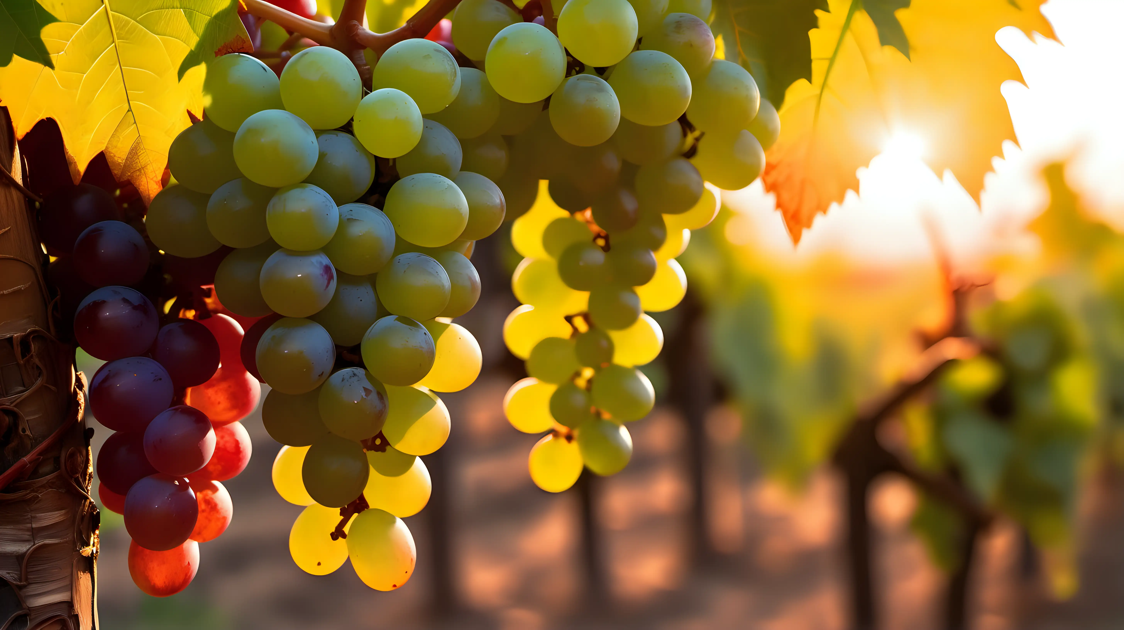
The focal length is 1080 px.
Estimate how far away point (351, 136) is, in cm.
27.5
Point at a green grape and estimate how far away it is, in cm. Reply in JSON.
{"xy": [419, 73], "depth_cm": 27.3}
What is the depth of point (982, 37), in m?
0.344
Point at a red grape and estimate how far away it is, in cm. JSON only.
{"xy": [116, 323], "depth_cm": 27.0}
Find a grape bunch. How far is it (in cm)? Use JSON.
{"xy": [339, 278], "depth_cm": 27.4}
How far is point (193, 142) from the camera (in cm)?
27.2
